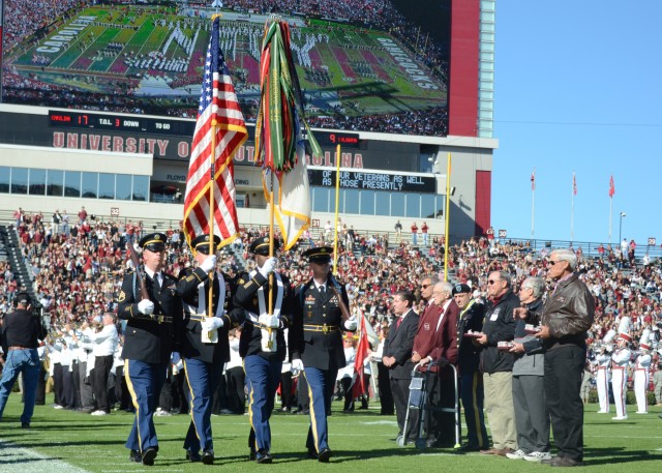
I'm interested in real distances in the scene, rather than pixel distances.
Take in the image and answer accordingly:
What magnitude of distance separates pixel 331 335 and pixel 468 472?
2284 mm

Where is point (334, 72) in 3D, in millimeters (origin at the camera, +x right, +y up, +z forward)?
(229, 10326, 74312)

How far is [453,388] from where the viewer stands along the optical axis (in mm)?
15547

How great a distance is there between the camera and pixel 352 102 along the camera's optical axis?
74.2 m

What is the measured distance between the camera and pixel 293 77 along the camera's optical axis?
47.6 feet

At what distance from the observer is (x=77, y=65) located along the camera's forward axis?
232 feet

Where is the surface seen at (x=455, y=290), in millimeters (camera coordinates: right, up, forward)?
(1676, -723, 15812)

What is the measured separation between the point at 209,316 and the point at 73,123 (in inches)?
2334

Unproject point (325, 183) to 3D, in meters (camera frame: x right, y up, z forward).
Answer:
(-0.34, 3.11, 69.44)

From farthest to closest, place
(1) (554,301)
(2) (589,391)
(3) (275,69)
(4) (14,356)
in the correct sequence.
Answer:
(2) (589,391), (4) (14,356), (3) (275,69), (1) (554,301)

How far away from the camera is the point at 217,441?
15281 millimetres

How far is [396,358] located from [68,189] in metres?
53.2

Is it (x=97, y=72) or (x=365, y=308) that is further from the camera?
(x=97, y=72)

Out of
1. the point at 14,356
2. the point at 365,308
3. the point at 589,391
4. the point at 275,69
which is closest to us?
the point at 275,69

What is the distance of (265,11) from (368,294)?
30.1m

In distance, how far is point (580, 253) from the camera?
62.0 meters

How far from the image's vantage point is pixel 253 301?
504 inches

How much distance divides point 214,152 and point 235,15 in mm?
62229

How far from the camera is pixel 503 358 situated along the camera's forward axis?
13852mm

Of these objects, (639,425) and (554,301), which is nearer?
(554,301)

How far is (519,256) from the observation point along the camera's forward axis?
2372 inches

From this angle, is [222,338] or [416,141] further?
[416,141]

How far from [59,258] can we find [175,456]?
39153 mm
